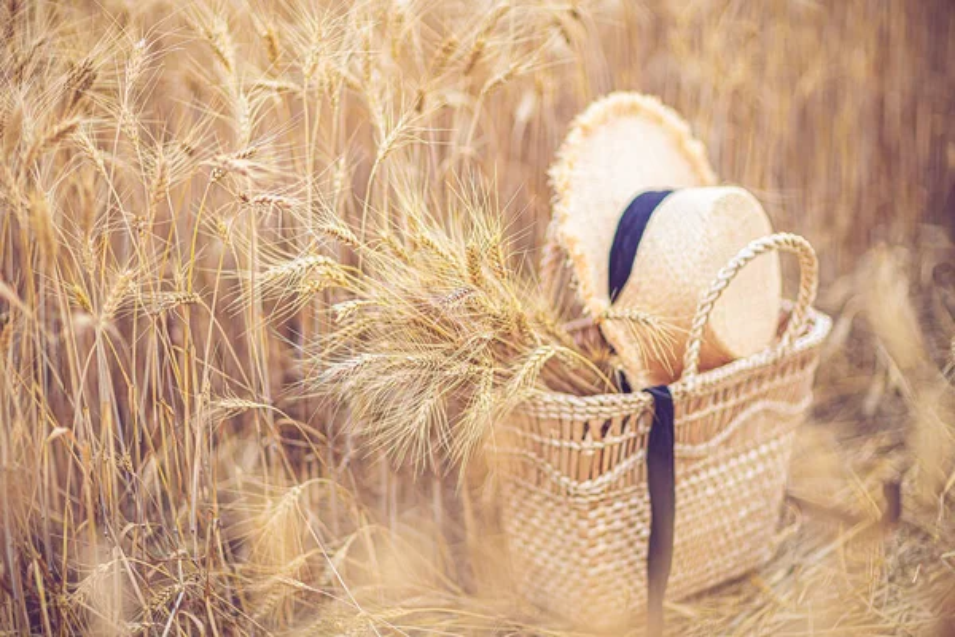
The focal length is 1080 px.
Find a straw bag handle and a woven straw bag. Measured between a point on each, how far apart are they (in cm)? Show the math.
Straw bag handle: pixel (734, 269), depth ≈ 96.6 cm
Woven straw bag: pixel (610, 470), depth ≈ 96.8 cm
Difference across the image ≈ 21.2 cm
Depth difference = 96.8 - 96.6 = 0.2 cm
Distance = √(difference across the image² + depth difference²) = √(21.2² + 0.2²) = 21.2 cm
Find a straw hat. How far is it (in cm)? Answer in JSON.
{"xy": [659, 239], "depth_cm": 106.6}
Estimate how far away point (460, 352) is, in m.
0.908
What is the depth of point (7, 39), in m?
0.856
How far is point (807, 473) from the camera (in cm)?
131.3
